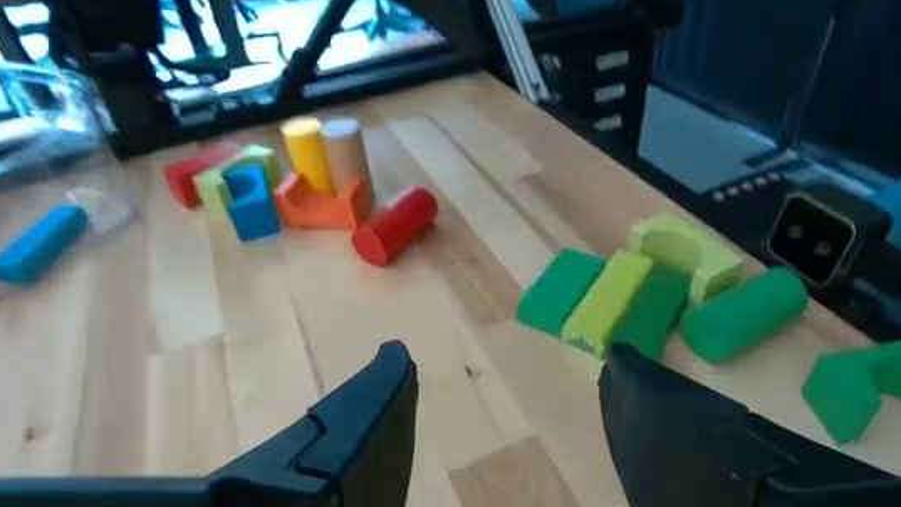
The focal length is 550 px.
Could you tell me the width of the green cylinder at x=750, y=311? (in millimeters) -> 30mm.
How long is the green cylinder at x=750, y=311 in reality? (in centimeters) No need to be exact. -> 7cm.
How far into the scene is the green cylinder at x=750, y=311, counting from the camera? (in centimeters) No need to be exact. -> 27cm.
